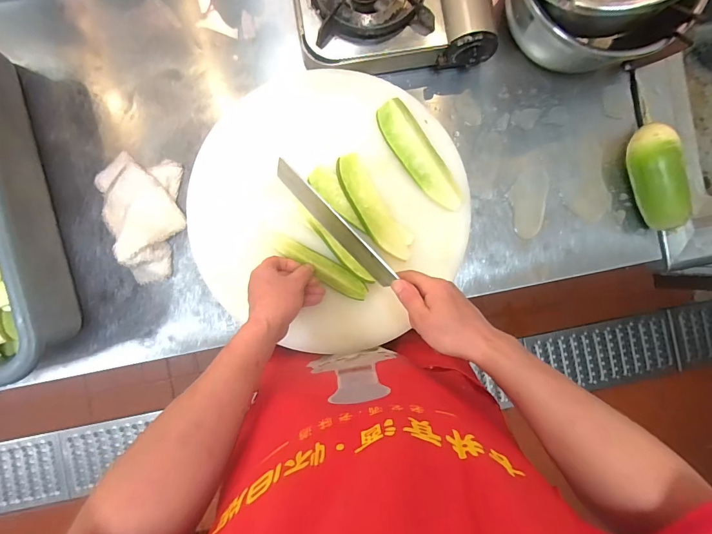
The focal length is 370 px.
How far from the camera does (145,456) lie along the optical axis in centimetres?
32.9

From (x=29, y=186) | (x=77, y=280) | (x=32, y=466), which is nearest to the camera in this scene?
(x=29, y=186)

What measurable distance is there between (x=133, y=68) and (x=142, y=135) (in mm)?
112

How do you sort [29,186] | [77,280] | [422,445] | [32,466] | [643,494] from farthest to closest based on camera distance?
[32,466], [77,280], [29,186], [643,494], [422,445]

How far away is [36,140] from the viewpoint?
1.954 ft

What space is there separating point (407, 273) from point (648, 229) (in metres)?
0.474

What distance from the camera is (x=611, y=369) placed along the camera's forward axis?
144.1 cm

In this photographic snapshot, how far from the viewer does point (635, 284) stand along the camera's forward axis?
1.425m

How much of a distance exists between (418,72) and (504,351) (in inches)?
18.83

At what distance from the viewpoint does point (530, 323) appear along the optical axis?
4.564ft

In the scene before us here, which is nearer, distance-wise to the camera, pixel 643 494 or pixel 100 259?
pixel 643 494

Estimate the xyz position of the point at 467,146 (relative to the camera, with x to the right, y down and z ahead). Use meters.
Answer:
(0.186, -0.200, 0.623)

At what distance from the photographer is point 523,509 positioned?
0.785 ft

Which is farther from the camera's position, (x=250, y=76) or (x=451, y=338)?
(x=250, y=76)

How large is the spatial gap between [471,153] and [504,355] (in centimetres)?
37.0

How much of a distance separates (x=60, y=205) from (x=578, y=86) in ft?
2.883

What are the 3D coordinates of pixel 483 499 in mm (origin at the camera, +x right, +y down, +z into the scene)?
(81, 148, 238)

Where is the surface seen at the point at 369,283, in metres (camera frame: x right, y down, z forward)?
(0.020, 0.024, 0.548)

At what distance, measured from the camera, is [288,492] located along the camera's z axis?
0.844ft

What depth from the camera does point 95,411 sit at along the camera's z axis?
1.343 metres

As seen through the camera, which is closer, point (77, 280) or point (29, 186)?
point (29, 186)

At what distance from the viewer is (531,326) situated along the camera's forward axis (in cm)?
139.0

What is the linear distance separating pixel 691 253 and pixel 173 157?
0.885 metres
